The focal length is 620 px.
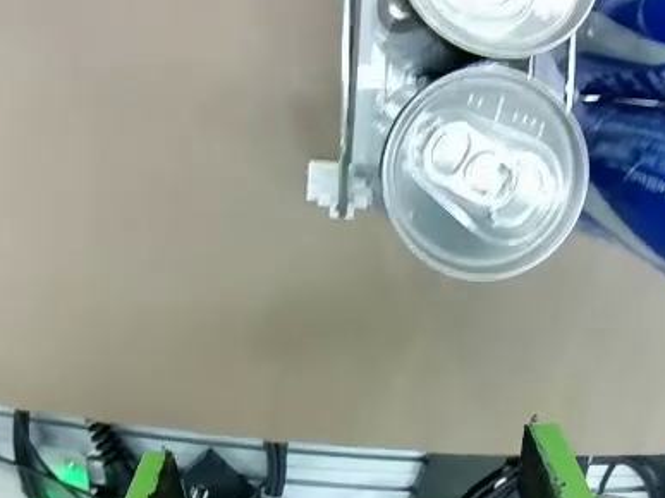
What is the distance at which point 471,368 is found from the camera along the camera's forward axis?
0.298m

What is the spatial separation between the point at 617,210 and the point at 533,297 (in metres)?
0.113

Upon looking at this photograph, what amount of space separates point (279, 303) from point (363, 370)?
0.173ft

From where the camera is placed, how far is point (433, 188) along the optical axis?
152 millimetres

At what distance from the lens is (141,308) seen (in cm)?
29.6

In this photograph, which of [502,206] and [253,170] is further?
[253,170]

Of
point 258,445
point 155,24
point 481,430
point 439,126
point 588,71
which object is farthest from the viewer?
point 258,445

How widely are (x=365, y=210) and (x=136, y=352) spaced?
13.5 cm

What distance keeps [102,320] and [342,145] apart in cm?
14.8

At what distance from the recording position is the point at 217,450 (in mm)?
477

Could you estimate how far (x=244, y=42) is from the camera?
26.4 centimetres

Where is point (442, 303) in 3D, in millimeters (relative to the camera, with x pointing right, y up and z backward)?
(52, -25, -291)

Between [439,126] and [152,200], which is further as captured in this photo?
[152,200]

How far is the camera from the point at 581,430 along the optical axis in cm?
30.5

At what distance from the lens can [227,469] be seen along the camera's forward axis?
477mm

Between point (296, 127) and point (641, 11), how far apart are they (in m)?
0.157

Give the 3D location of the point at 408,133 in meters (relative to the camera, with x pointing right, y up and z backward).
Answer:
(0.018, 0.028, -0.150)

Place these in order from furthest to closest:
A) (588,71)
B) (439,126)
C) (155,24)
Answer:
(155,24)
(588,71)
(439,126)

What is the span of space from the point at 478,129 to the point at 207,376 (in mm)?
206

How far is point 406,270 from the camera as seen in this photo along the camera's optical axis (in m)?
0.288

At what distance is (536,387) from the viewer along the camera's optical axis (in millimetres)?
300

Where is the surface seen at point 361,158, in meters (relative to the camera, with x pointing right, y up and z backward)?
(0.013, 0.039, -0.265)

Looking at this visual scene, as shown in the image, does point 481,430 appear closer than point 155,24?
No
